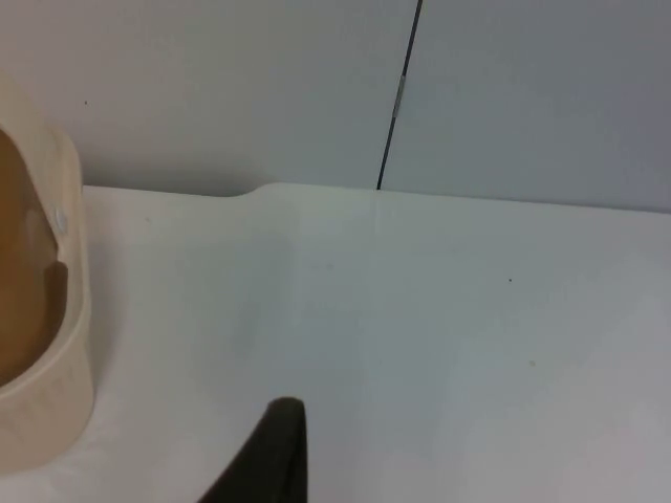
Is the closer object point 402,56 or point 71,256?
point 71,256

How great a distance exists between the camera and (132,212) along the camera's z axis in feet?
2.093

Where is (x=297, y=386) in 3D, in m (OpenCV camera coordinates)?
(-0.031, 0.098, 0.533)

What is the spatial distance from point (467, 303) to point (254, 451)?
0.535 meters

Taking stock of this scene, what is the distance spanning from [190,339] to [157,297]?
0.055 meters

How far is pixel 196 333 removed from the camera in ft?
1.821

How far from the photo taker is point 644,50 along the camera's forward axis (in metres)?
0.552

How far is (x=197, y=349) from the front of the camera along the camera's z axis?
0.545 meters

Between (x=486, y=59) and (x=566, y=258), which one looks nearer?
(x=486, y=59)

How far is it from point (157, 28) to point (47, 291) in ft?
0.837

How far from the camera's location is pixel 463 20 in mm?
527

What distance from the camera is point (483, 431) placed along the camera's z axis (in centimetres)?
52.6

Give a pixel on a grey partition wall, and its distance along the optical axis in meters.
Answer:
[472, 95], 0.591 meters

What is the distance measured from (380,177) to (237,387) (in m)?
0.280

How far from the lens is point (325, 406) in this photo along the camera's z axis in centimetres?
52.4

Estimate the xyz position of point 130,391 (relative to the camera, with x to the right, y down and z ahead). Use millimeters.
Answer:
(-163, 98, 514)

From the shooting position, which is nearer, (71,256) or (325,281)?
(71,256)

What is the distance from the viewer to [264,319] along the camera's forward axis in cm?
57.3
